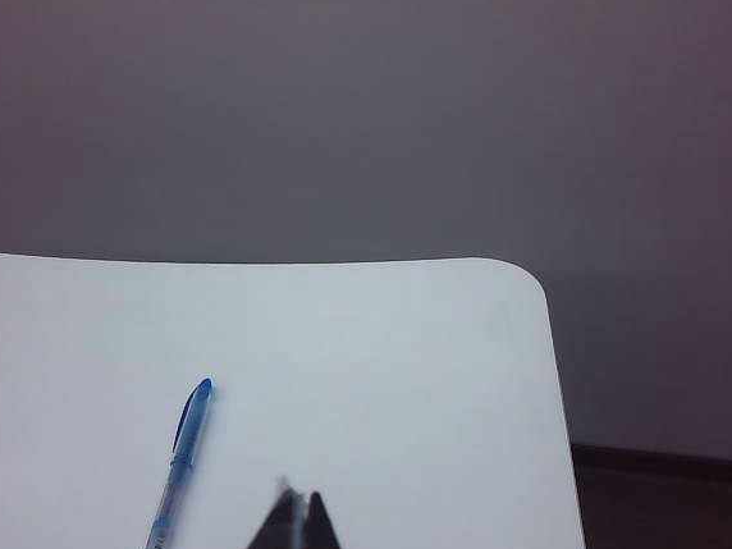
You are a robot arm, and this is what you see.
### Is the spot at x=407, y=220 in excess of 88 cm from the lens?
no

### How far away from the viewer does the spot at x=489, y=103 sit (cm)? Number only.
55.2

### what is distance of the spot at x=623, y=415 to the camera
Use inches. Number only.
32.7

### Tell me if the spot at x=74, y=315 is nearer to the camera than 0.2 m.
no

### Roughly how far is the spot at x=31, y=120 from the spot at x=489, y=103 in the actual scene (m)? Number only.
0.489

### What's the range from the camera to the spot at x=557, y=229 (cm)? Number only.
63.7

